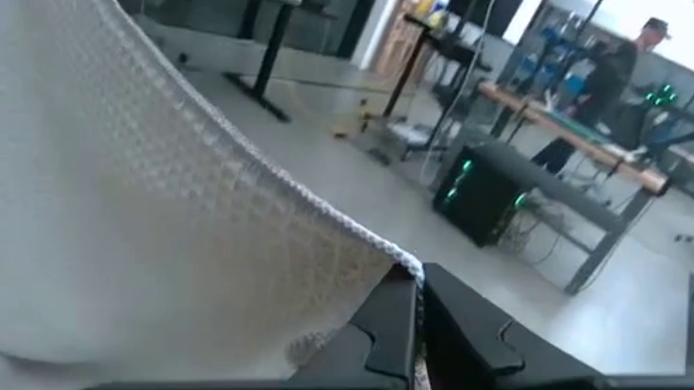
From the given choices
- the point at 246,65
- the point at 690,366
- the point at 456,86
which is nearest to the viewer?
the point at 690,366

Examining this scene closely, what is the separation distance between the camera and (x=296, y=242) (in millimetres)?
113

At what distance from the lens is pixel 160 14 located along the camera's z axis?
382.8 centimetres

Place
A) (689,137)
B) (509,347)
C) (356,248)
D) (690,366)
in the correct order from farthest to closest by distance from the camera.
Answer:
(689,137) → (690,366) → (356,248) → (509,347)

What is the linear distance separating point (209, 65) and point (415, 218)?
2.342m

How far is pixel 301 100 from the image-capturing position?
402.3 cm

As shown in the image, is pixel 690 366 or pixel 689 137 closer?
pixel 690 366

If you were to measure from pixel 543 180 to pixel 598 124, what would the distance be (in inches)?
29.42

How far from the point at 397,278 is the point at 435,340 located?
0.016m

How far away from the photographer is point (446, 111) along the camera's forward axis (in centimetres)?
371.4

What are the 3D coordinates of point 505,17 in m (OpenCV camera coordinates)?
(1.166, -1.301, 3.312)

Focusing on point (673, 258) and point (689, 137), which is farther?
point (673, 258)

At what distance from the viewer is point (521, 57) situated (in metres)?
3.482

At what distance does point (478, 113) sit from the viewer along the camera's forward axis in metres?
3.293

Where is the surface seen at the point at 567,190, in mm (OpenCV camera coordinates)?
(1307, -25, 2625)

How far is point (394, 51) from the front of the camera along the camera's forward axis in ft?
15.695

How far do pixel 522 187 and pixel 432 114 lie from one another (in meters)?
1.547

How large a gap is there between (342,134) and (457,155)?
1.077 metres

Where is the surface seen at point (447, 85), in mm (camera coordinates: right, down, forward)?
(842, -910, 3784)

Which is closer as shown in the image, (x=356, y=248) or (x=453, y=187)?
(x=356, y=248)

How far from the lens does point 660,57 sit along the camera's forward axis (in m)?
3.438

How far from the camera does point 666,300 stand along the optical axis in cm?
302.8

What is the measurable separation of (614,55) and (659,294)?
1.741 metres
